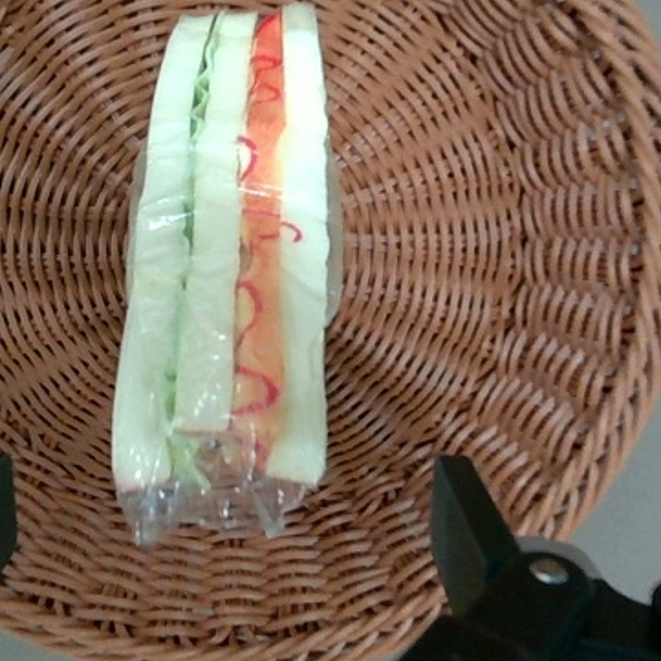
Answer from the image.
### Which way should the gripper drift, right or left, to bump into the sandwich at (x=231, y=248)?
Left.

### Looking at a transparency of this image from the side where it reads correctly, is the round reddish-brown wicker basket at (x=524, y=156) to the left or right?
Right.

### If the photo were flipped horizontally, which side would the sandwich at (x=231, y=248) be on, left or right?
Right.

